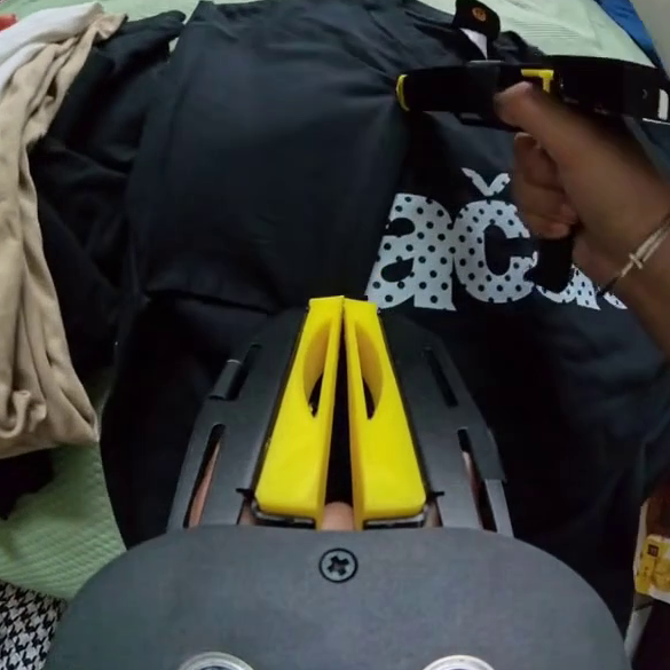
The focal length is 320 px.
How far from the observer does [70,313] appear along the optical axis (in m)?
0.13

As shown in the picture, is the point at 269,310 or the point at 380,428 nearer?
the point at 380,428

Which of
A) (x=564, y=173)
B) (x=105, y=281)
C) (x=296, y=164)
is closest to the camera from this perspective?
(x=564, y=173)

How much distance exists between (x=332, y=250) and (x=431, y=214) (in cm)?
7.7

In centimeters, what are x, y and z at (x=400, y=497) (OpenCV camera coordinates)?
(1.4, 3.6, 6.5)

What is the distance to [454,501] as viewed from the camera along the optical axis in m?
0.06

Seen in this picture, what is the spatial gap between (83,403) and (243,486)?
12.0cm

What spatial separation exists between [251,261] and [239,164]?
61 mm

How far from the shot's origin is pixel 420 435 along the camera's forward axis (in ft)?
0.25

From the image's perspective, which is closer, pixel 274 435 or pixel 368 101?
pixel 274 435

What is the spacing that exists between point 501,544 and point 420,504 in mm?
20

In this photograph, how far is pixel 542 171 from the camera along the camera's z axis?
0.409 feet

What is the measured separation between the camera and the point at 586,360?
209 mm

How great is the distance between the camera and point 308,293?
177mm

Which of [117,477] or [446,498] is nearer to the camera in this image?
[446,498]

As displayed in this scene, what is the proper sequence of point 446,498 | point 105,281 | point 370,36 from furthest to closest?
point 370,36 → point 105,281 → point 446,498

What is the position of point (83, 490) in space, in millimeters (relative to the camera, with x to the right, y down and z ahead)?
(-159, 99, 152)

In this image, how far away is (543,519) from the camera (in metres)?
0.18

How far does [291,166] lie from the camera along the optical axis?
0.18 metres

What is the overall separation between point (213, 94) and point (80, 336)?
17.3 cm

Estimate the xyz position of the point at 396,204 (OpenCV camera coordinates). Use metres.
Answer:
(0.041, -0.086, 0.199)

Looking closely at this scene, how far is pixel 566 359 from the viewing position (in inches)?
8.13

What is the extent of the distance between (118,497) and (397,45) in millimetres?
421
